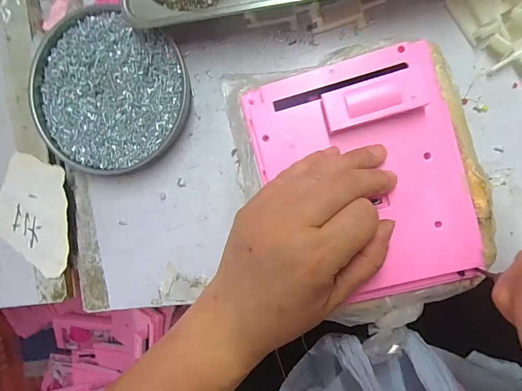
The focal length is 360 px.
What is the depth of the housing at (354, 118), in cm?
22.8
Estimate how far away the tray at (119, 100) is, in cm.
30.9
